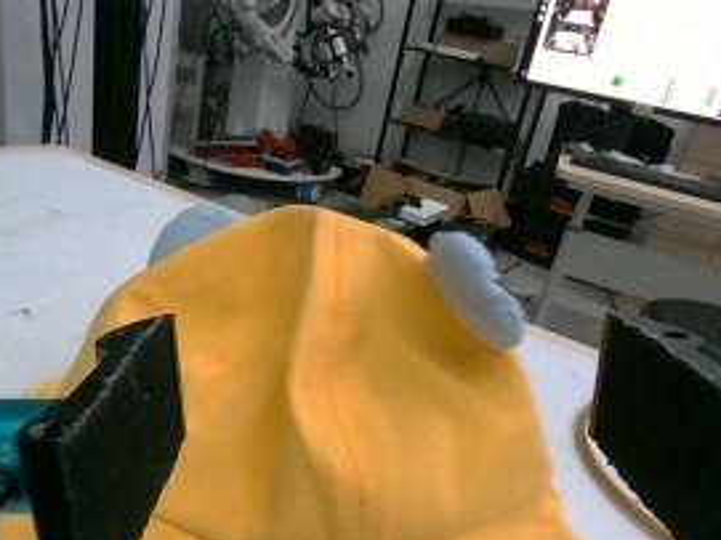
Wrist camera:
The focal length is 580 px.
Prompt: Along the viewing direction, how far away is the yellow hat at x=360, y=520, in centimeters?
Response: 16.8 centimeters.

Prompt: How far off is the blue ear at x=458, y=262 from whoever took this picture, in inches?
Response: 7.1 inches.

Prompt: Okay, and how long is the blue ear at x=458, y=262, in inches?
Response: 1.7 inches.

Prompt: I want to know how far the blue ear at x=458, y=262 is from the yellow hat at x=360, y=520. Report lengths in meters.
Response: 0.084 meters.

